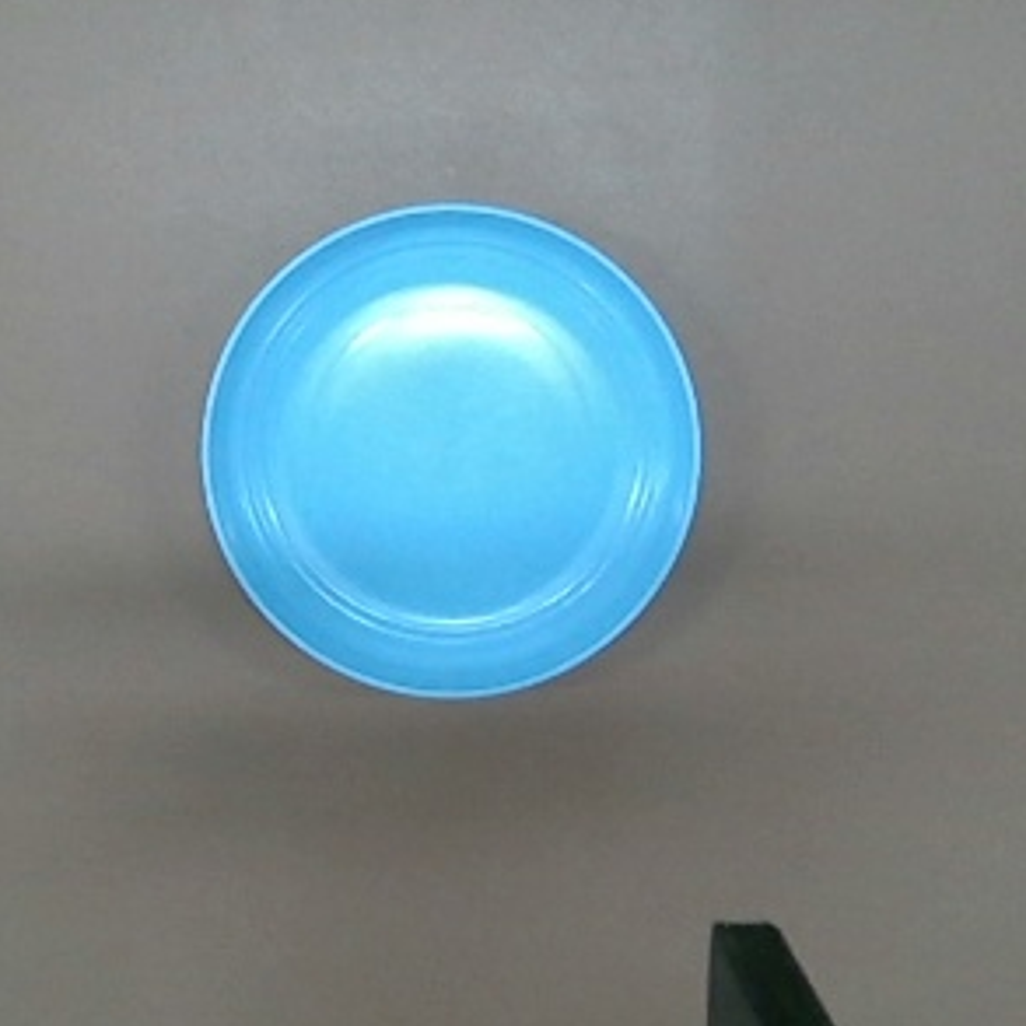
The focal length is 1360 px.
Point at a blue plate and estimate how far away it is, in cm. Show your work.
Location: (453, 453)
Endpoints: (201, 451), (702, 451)
Apparent size = 702 - 201 = 501 px
Physical size ≈ 20.0 cm
Depth = focal length · physical size / apparent size = 1360 · 20.0 / 501 = 54.3 cm
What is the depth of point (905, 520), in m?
0.56
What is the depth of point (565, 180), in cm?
55.1
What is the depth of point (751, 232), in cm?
55.1
